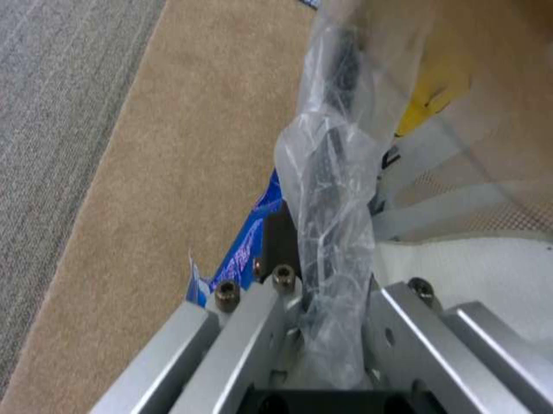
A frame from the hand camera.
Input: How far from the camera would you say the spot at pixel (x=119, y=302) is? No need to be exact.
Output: The camera is 408 mm from the spot at pixel (x=119, y=302).
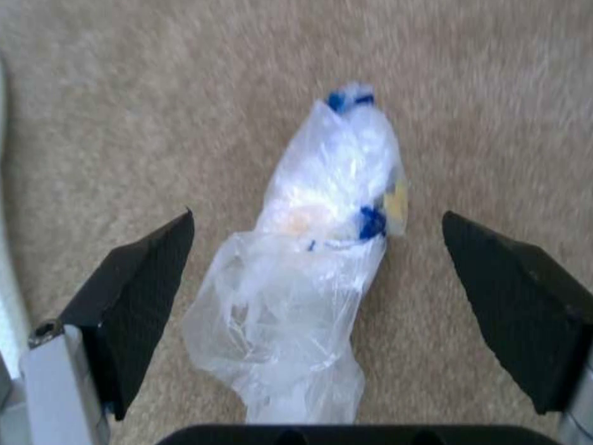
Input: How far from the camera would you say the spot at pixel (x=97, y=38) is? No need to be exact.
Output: The camera is 245 mm from the spot at pixel (x=97, y=38).
